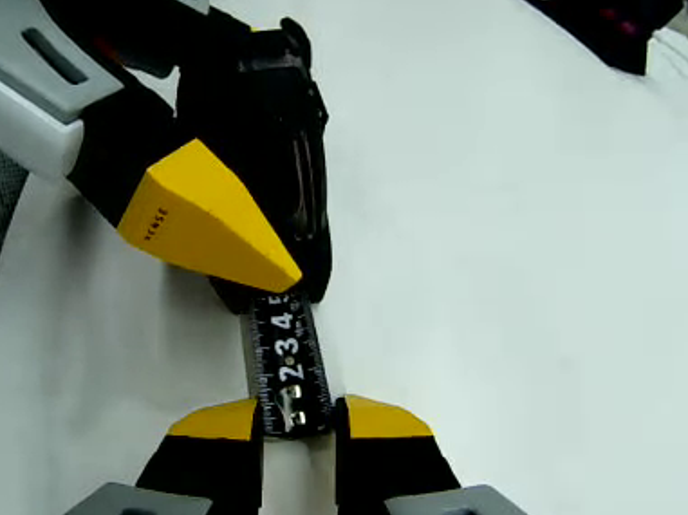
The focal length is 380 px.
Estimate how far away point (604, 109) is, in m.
0.232
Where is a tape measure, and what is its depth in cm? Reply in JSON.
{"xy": [289, 382], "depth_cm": 11.0}
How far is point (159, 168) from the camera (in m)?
0.095
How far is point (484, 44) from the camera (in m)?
0.298
